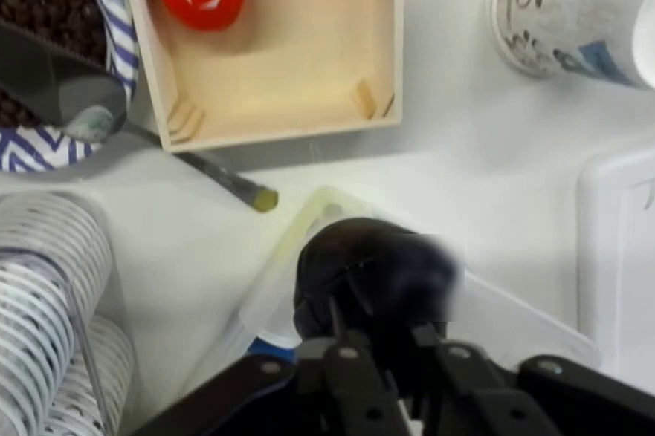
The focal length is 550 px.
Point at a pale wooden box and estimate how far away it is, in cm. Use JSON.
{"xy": [287, 76], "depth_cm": 33.7}
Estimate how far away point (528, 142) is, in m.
0.37
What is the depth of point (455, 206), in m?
0.39
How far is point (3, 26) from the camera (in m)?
0.29
